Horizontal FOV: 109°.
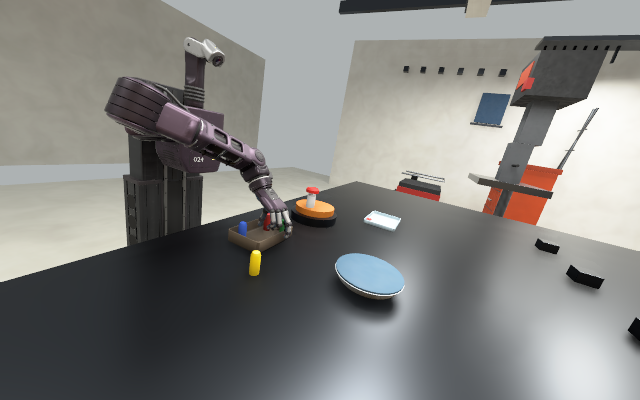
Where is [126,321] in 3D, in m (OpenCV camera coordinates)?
(-0.290, 0.182, 0.345)

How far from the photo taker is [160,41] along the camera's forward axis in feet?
15.327

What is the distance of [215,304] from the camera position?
406mm

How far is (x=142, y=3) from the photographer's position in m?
4.269

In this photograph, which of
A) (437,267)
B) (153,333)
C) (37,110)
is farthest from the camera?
(37,110)

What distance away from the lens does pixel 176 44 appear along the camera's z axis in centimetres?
493.8

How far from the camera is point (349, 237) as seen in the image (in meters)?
0.792

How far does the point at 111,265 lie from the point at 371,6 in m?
4.767

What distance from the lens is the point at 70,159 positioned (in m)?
3.983

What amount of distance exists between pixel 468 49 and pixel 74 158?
7567 mm

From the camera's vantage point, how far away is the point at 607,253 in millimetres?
1153

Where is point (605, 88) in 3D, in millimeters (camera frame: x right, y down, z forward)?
(4720, -1843, 3805)

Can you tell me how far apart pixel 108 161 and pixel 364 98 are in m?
5.556

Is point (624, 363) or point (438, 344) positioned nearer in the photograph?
point (438, 344)

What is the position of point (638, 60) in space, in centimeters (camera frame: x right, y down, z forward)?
(498.8, -218.5, 360.4)

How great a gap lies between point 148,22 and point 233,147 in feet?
19.425

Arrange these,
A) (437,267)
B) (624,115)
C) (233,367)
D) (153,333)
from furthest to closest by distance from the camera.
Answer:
(624,115), (437,267), (153,333), (233,367)

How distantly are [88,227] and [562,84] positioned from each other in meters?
4.562

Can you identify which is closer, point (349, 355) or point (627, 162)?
point (349, 355)

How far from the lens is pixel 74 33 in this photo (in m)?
3.643

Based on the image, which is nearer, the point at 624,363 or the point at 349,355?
the point at 349,355

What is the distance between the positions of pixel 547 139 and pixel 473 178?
292.2 centimetres

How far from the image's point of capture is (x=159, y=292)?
0.410 m
